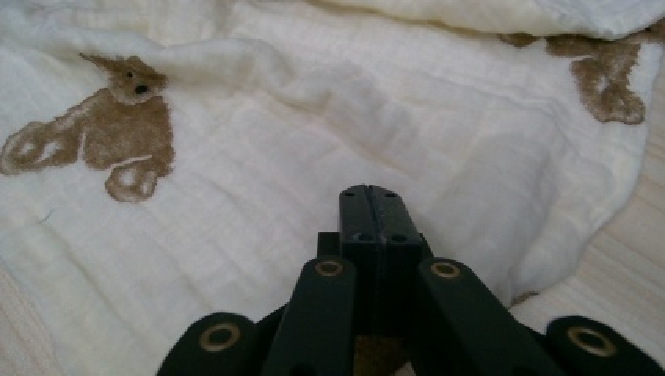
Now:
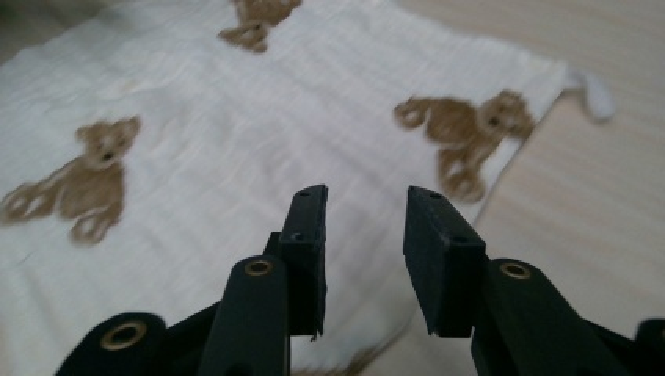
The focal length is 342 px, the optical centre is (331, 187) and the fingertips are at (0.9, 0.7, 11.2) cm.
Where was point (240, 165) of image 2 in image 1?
[325, 106]
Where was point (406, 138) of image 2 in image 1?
[526, 56]
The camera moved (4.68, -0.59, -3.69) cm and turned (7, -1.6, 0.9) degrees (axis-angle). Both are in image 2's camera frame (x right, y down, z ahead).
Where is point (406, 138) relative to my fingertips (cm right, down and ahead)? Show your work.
In image 1: (526, 56)
Lens distortion: small
Without the rotation = (526, 56) rotated by (-7, 1.6, -0.9) degrees = (529, 97)
Parallax in x = 529 - 406 = 123 px
Pixels from centre = 529 - 331 = 198 px
Depth = (focal length * move right - pixels from centre * move ahead) / parallax = (342 * 4.68 - 198 * (-3.69)) / 123 = (1600.56 - (-730.62)) / 123 = 2331.18 / 123 = 19.0 cm
Right of the camera = (x - centre x) * depth / focal length = (406 - 331) * 19.0 / 342 = 4.2 cm
Down from the camera = (y - centre y) * depth / focal length = (138 - 187) * 19.0 / 342 = -2.7 cm
From the fingertips = (right, down, depth) - fingertips = (4.2, -2.7, 19.0) - (0.9, 0.7, 11.2) = (3.3, -3.4, 7.8) cm
Would the fingertips close on that exact spot? no
